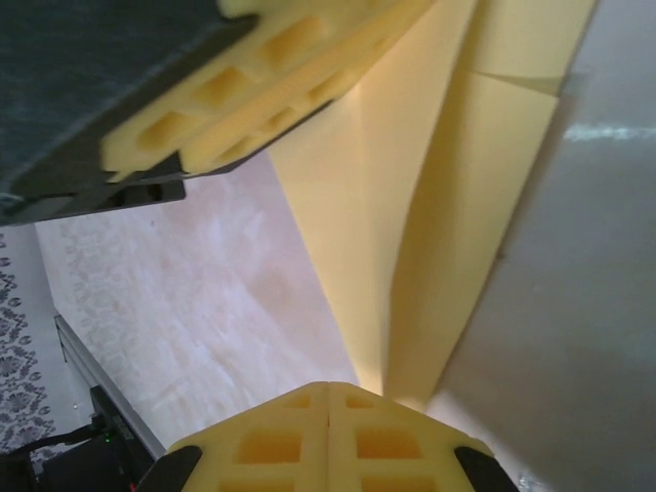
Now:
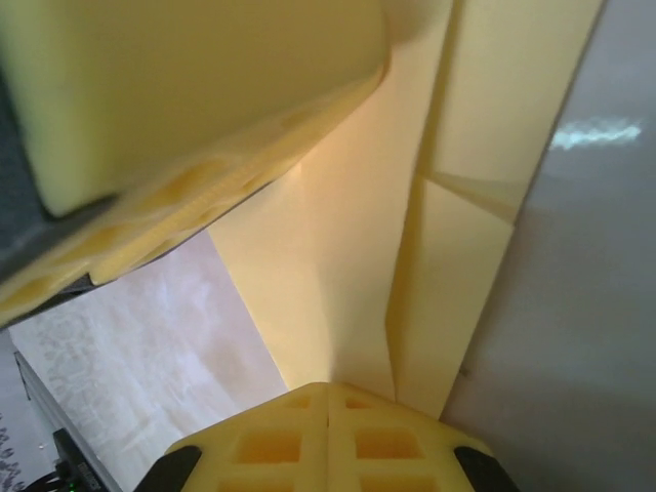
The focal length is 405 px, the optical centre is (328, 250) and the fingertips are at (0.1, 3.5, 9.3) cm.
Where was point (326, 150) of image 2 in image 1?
[383, 71]
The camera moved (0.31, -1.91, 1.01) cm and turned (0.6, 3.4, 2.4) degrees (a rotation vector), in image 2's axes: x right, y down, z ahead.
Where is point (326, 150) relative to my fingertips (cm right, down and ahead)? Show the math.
In image 1: (383, 71)
Lens distortion: small
With the camera's turn undone = (383, 71) rotated by (-0.6, -3.4, -2.4) degrees = (351, 75)
Shift in y = 75 - 150 = -75 px
Pixels from centre = 75 - 250 = -175 px
Depth = (focal length * move down - pixels from centre * move ahead) / shift = (405 * (-1.91) - (-175) * 1.01) / (-75) = (-773.55 - (-176.75)) / (-75) = -596.8 / (-75) = 8.0 cm
Right of the camera = (x - centre x) * depth / focal length = (326 - 328) * 8.0 / 405 = 0.0 cm
Down from the camera = (y - centre y) * depth / focal length = (150 - 250) * 8.0 / 405 = -2.0 cm
From the fingertips = (right, down, depth) - fingertips = (0.0, -2.0, 8.0) - (0.1, 3.5, 9.3) = (-0.1, -5.5, -1.3) cm
Between the fingers? no
